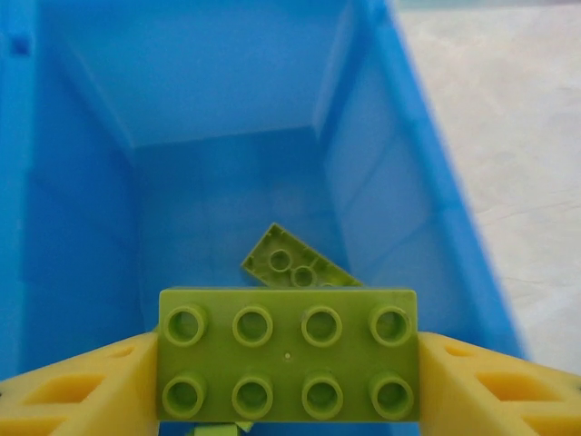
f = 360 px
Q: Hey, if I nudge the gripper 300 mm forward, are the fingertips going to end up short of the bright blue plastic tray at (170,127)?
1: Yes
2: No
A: 2
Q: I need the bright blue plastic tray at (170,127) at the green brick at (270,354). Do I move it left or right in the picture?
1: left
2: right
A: 2
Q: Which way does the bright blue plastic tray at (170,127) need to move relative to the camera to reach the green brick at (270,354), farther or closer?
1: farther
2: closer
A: 2
